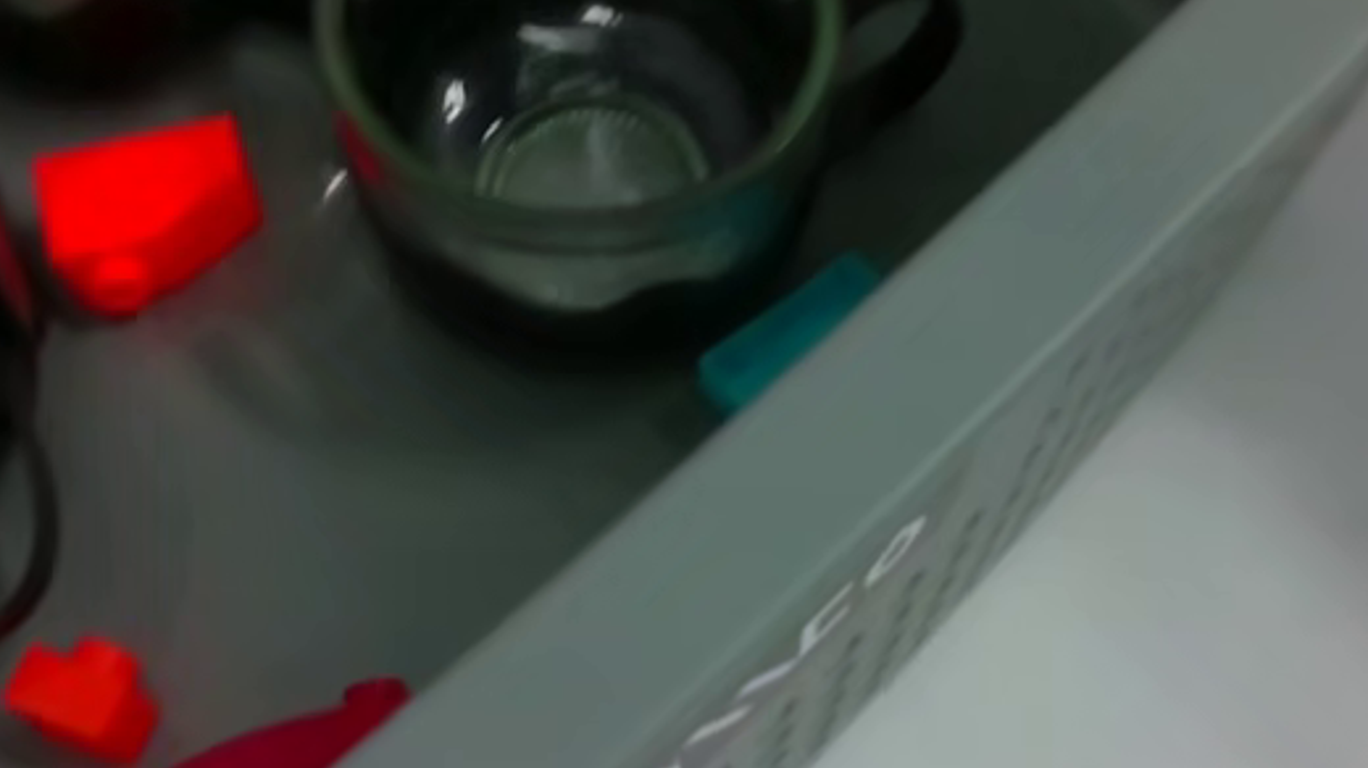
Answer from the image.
Does the red block at 88,700 have a width larger than 26 mm? Write 1 for yes and 0 for no.

0

To be centred horizontally in the shot, must the red block at 88,700 move to the right or to the left?

Right.

